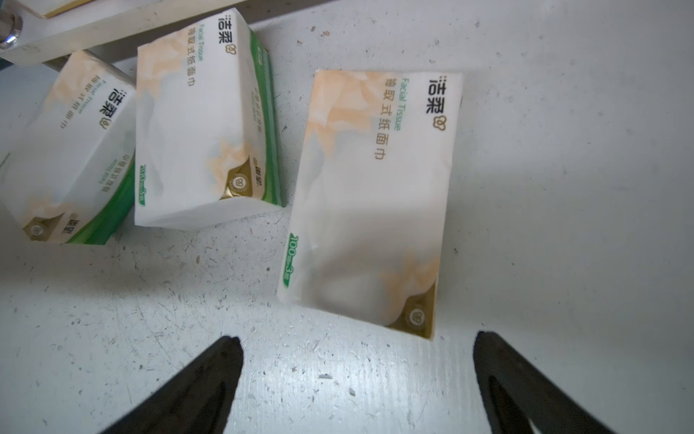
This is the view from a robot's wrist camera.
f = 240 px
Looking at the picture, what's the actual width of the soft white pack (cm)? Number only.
8.8
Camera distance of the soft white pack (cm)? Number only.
13.8
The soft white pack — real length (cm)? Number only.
13.5
